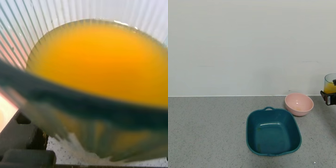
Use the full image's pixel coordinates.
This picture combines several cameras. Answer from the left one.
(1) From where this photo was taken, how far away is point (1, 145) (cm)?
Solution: 6.8 cm
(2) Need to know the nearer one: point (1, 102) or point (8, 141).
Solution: Point (8, 141)
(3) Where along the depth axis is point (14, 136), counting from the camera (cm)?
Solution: 7.3 cm
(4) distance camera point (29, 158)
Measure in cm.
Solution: 6.1 cm
